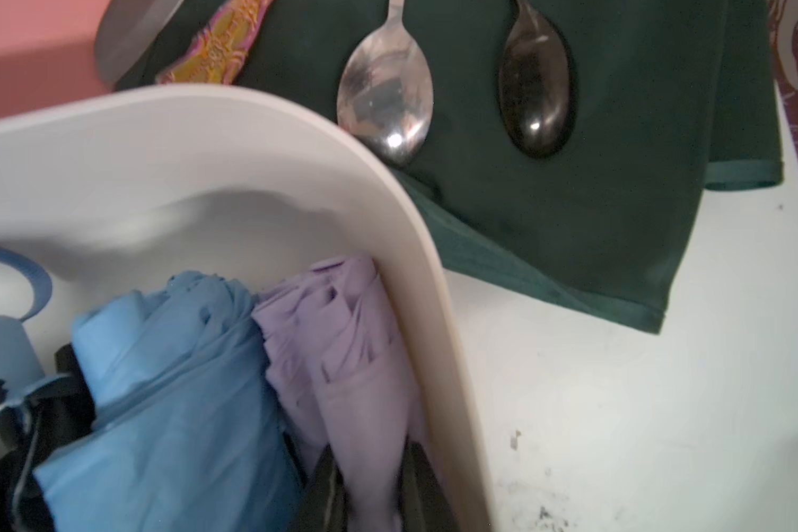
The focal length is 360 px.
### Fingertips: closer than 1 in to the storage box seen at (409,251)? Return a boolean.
False

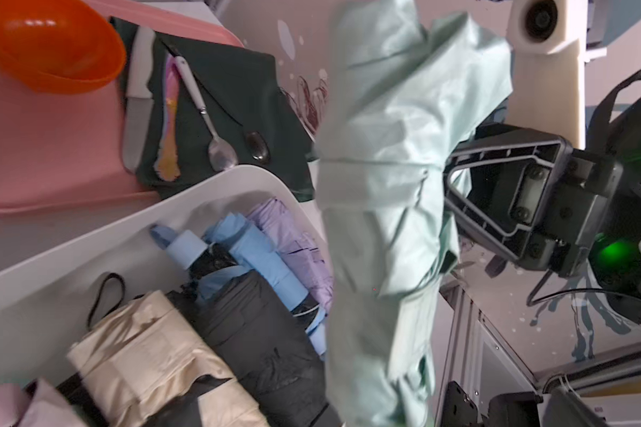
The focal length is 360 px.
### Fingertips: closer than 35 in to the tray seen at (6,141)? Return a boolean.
True

